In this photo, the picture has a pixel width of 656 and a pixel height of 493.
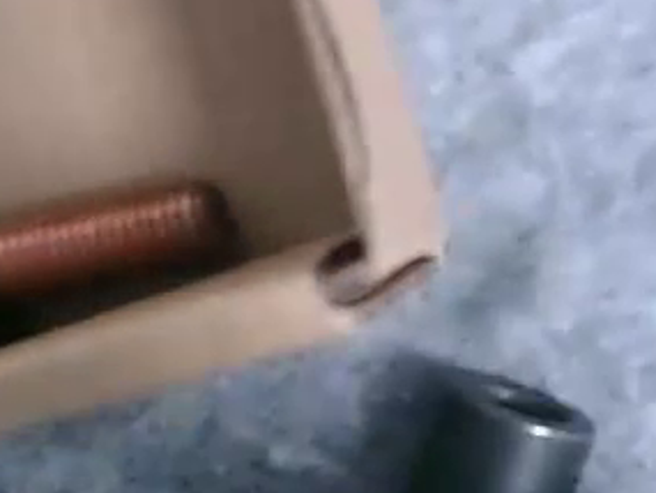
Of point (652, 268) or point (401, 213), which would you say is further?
point (652, 268)

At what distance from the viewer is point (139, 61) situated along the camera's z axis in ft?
0.41

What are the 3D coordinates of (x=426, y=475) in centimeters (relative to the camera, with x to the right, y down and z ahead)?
(1.1, 2.5, 11.3)

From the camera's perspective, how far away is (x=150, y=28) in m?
0.12

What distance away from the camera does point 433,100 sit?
11.7cm

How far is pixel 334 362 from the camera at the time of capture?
0.402ft

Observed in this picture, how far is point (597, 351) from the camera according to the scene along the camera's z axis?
0.11 metres

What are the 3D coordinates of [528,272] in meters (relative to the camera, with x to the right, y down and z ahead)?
(0.022, 0.003, 0.116)

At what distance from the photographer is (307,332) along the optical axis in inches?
2.80

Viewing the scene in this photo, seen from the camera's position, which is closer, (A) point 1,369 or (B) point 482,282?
(A) point 1,369

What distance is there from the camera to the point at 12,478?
13.5cm

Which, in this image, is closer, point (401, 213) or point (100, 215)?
point (401, 213)

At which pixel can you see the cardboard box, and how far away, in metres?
(346, 44), 0.072 metres

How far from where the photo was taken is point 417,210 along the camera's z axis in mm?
80

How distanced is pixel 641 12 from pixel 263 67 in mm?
42

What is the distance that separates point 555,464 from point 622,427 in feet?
0.04

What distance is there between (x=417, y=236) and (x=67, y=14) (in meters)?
0.07

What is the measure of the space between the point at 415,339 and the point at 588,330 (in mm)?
20
